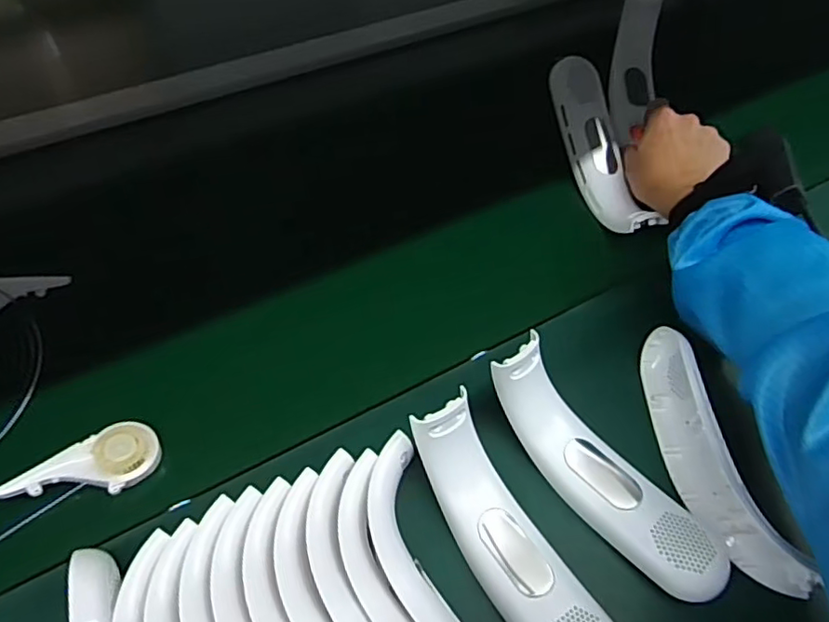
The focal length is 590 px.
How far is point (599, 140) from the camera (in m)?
0.548
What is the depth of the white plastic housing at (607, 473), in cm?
39.1
